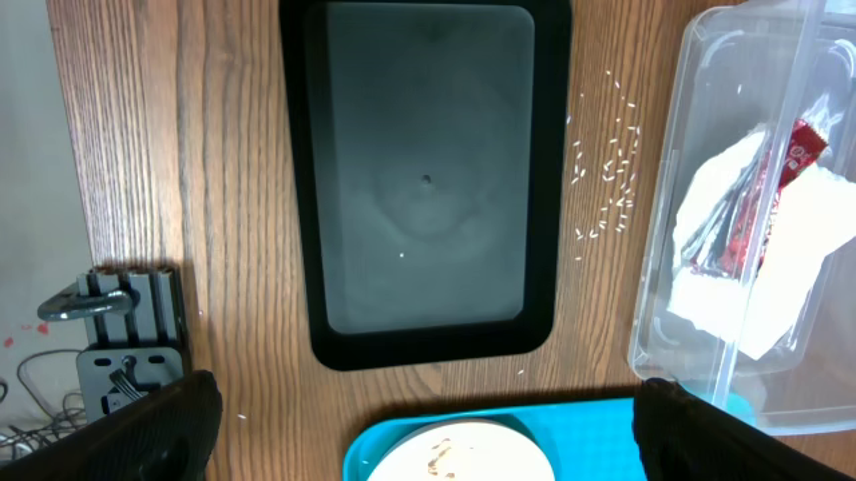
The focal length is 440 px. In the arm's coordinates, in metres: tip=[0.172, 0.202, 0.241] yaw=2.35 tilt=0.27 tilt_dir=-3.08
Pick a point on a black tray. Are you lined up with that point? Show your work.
Black tray: pixel (425, 80)
Where the gripper would land: (370, 204)
Offset right in the picture ≈ 0.043 m
Offset up in the picture ≈ 0.090 m
Picture right, in the arm's axes = (cos(yaw), sin(yaw)) = (cos(2.35), sin(2.35)) = (-0.703, 0.711)
Picture up, in the arm's axes = (-sin(yaw), cos(yaw)) = (-0.711, -0.703)
Move = offset right × picture right + offset up × picture up = 0.043 × (-0.703, 0.711) + 0.090 × (-0.711, -0.703) = (-0.094, -0.033) m
Goal = tip + move = (0.172, 0.202) + (-0.094, -0.033) = (0.078, 0.169) m
Length of the move = √((-0.094)² + (-0.033)²) = 0.100 m
Lined up (within 0.02 m)? 0.100 ≥ 0.02, so no
